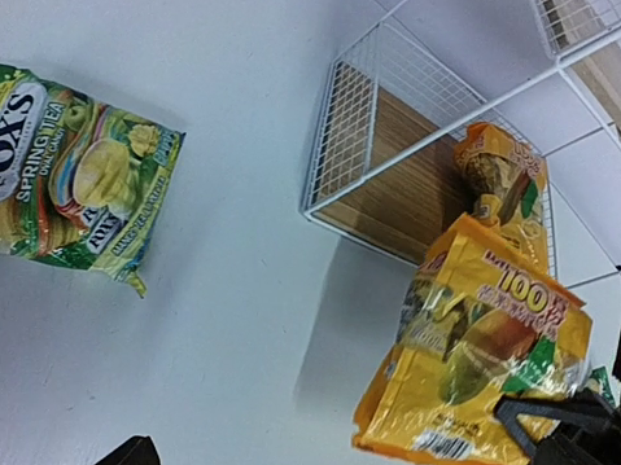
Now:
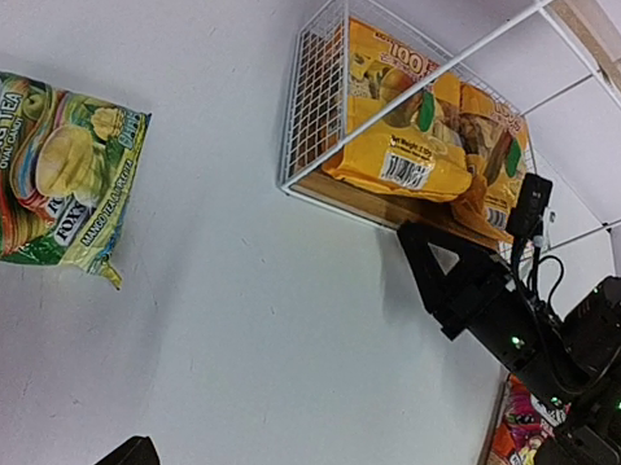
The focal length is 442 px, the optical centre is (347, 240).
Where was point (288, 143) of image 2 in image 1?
[314, 170]
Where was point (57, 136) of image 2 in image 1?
[96, 149]
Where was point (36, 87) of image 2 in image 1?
[79, 98]
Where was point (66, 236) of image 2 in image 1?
[98, 244]
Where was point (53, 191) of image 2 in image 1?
[89, 201]
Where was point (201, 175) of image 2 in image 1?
[228, 196]
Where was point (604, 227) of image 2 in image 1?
[619, 271]
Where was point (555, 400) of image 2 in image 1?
moved
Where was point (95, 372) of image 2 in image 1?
[113, 372]
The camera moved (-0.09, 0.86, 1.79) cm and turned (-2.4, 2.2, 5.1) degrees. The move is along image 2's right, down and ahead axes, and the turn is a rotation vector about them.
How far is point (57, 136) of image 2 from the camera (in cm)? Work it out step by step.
Match in image 1: (96, 149)
Lens distortion: too large to triangulate
Depth ≈ 21.9 cm
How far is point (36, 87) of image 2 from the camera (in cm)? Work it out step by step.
Match in image 1: (79, 98)
Lens distortion: too large to triangulate
Depth ≈ 22.6 cm
